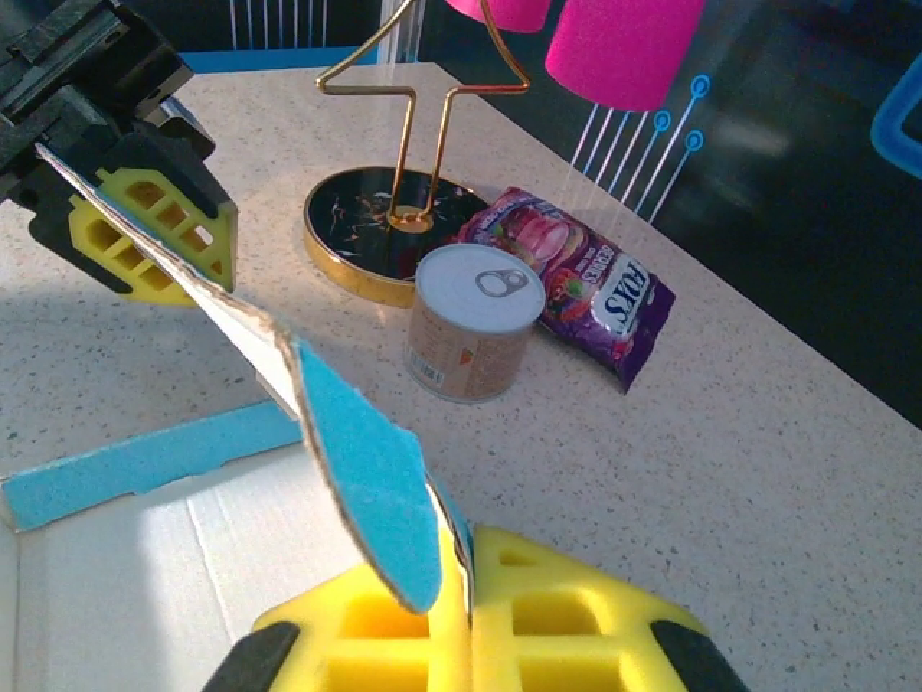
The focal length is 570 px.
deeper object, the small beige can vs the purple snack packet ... The purple snack packet.
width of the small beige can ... 2.6 in.
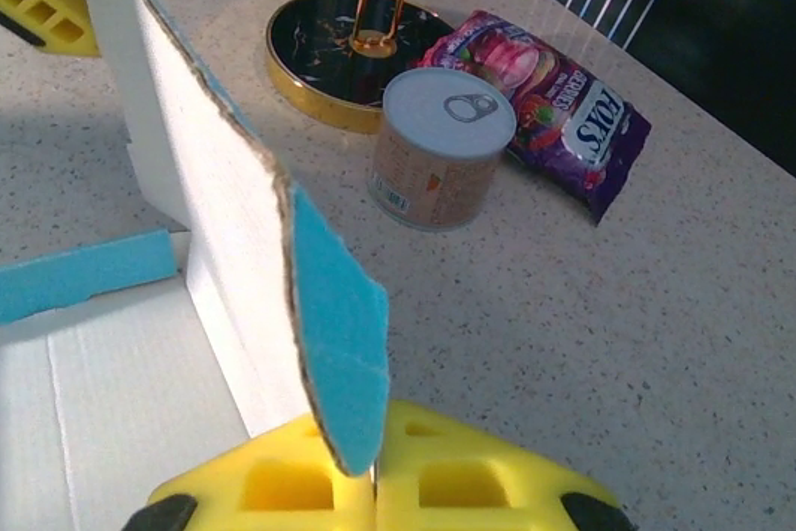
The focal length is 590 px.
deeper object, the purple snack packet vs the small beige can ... The purple snack packet.
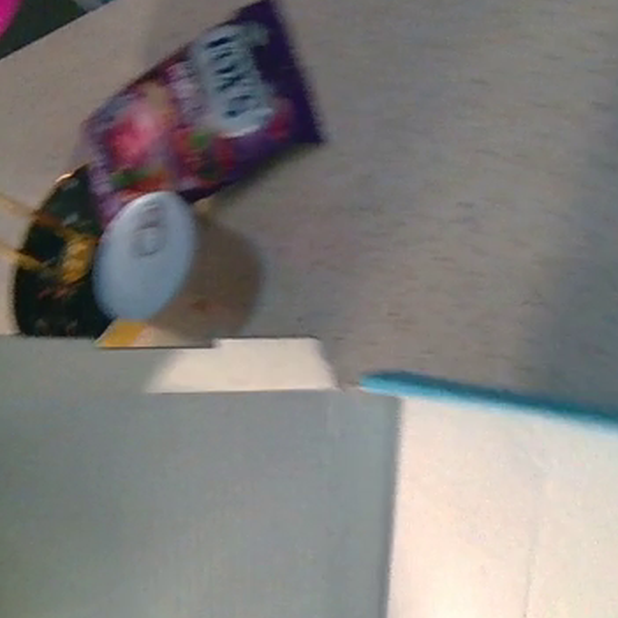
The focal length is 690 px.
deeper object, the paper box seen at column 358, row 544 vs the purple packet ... The purple packet.
